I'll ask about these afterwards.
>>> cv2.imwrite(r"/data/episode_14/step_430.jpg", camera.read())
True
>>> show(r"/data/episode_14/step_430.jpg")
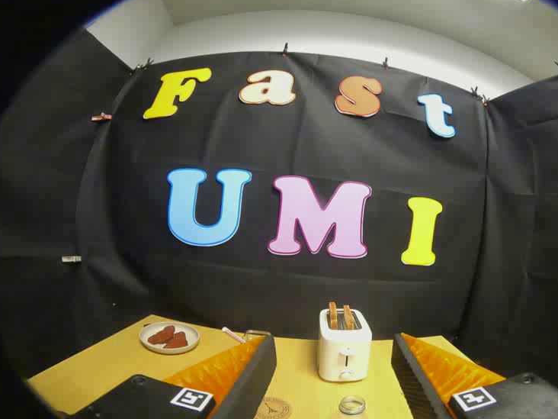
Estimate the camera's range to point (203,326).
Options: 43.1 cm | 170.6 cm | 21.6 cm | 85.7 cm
85.7 cm
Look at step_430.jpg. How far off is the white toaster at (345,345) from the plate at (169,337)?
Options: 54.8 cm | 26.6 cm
54.8 cm
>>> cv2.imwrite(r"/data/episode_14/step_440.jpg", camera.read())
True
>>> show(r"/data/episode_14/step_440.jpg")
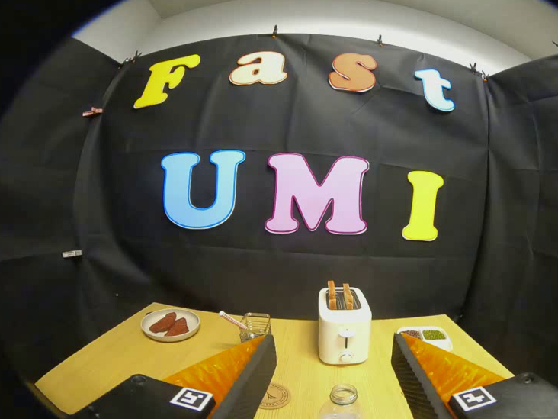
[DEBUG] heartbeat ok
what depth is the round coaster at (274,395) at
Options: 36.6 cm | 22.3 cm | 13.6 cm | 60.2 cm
36.6 cm
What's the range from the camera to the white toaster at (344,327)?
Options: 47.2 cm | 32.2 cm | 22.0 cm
47.2 cm
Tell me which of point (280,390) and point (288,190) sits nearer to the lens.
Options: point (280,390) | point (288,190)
point (280,390)
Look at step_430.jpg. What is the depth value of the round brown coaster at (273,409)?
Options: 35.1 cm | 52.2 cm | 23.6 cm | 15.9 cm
35.1 cm
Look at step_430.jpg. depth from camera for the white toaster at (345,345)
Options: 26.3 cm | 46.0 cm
46.0 cm
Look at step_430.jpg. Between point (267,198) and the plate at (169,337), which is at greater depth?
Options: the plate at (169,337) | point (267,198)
point (267,198)
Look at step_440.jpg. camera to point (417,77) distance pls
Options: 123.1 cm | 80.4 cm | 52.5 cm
80.4 cm
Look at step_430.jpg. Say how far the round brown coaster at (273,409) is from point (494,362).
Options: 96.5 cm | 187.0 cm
96.5 cm
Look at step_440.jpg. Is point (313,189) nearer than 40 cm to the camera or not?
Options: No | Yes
No
